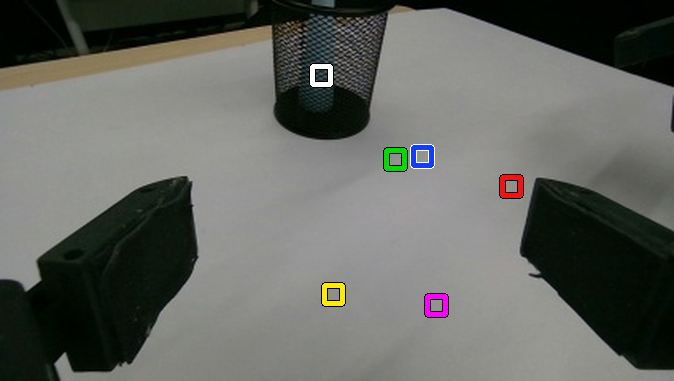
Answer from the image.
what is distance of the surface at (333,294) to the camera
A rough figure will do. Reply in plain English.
18 cm or so.
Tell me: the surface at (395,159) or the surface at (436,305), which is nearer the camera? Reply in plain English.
Closer: the surface at (436,305)
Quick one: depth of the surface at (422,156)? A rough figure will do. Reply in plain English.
Close to 27 cm.
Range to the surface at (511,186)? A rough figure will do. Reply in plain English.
26 cm or so.
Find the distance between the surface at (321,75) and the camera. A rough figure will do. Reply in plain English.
Looks like 24 cm.
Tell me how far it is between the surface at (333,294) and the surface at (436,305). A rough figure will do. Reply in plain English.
Approximately 5 cm.
